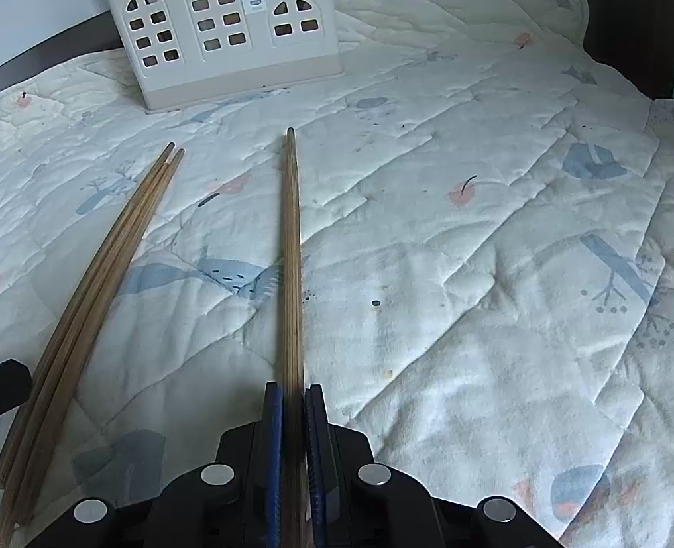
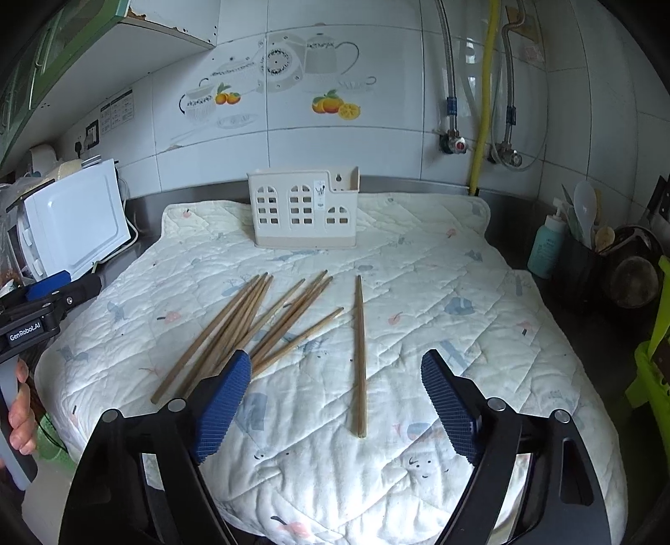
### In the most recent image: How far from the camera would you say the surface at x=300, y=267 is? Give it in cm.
40.6 cm from the camera.

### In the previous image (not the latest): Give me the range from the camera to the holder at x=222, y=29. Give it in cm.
Roughly 28.9 cm from the viewpoint.

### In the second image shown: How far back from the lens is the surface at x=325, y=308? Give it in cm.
That's 32.0 cm.

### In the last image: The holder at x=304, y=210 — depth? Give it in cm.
42.8 cm from the camera.

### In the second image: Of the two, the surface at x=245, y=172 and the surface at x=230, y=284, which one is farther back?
Looks like the surface at x=245, y=172.

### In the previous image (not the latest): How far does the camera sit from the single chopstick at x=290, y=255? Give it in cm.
About 16.8 cm.

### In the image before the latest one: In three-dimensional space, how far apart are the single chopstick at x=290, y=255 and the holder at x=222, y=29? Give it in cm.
I get 24.3 cm.

